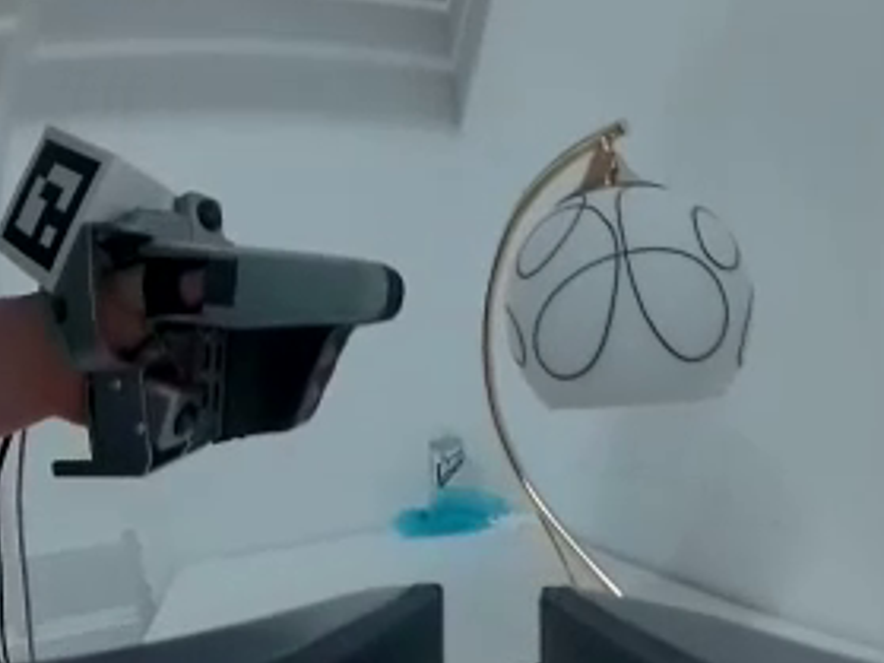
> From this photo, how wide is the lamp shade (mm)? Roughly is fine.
around 120 millimeters
